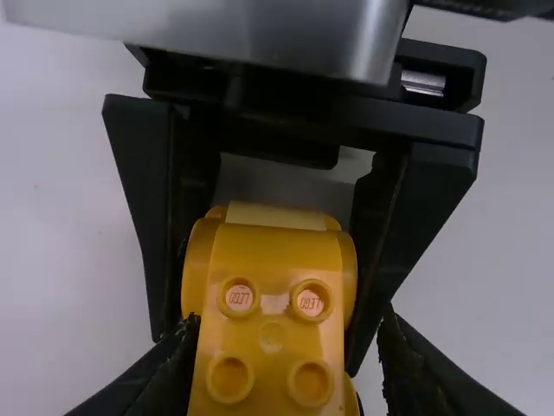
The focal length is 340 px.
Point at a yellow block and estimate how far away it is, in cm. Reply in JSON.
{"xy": [273, 287], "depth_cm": 8.4}
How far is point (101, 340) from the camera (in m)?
0.120
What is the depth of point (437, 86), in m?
0.096
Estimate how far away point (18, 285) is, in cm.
12.5
